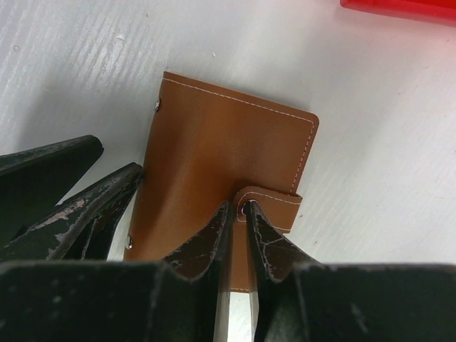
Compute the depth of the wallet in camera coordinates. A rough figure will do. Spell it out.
one hundred fifty-one millimetres
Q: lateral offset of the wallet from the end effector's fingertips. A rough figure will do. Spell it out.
left by three millimetres
